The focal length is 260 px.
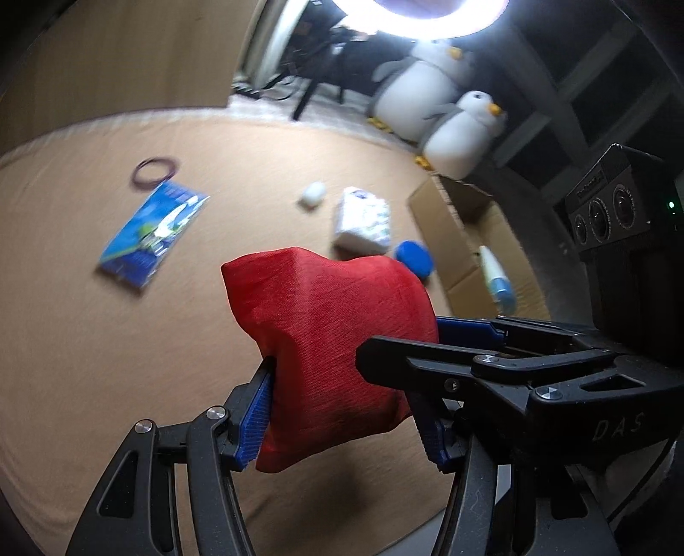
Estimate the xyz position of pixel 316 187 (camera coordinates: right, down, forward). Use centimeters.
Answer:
(-3.0, -11.6, 27.9)

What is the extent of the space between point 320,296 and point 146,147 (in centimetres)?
31.0

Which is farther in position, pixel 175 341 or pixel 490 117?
pixel 490 117

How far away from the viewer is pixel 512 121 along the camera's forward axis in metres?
0.66

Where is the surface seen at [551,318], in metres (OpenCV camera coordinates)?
(0.485, 0.064, 0.472)

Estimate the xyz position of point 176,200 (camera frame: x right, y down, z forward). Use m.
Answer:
(-0.159, -0.087, 0.204)

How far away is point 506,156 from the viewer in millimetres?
783

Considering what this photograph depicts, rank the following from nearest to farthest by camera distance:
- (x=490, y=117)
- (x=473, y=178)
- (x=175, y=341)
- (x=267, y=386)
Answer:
(x=267, y=386) < (x=175, y=341) < (x=490, y=117) < (x=473, y=178)

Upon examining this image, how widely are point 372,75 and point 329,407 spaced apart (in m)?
0.64

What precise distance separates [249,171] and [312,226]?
10.2cm

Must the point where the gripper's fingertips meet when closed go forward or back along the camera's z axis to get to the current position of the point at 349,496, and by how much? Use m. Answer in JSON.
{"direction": "forward", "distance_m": 0.030}

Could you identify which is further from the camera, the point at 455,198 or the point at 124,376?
the point at 455,198

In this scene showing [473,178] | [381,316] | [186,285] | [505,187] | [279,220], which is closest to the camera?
[381,316]

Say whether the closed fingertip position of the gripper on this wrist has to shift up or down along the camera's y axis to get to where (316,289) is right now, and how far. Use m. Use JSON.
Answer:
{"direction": "up", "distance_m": 0.036}

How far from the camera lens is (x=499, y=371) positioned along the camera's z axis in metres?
0.07

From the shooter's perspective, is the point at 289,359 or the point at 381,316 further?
the point at 381,316

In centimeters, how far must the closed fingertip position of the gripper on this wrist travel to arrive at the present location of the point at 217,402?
10.1

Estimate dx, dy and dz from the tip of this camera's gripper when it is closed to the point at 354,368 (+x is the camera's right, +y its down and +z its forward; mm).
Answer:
(5, -2, -24)

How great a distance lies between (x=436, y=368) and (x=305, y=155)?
13.03 inches

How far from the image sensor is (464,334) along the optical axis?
0.457ft

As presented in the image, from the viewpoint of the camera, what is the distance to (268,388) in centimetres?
9.5

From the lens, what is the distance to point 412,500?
17.6cm

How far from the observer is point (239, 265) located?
0.11m

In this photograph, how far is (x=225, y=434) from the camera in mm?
67

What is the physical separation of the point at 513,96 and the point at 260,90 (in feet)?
2.57

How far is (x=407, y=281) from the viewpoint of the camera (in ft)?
0.46

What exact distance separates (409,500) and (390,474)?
1.46 inches
